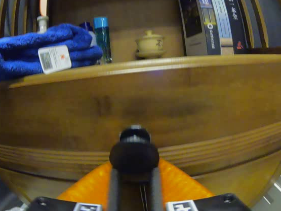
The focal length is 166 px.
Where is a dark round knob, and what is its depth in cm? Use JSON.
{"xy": [134, 153], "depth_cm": 11.2}
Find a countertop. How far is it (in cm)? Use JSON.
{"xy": [221, 59], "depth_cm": 15.0}
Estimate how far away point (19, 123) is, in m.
0.166
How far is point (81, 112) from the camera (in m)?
0.161
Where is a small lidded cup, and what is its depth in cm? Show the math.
Position in the image: (149, 45)
Opposite edges: (137, 45), (163, 43)
Size in pixels = √((163 − 137)² + (45 − 43)²) = 26 px
True size ≈ 6.9 cm
Distance from the camera = focal length × true size ÷ size in pixels = 166 × 6.9 ÷ 26 = 44.1 cm
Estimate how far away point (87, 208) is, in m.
0.061
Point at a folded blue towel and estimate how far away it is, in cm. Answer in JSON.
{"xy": [30, 51], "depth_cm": 17.5}
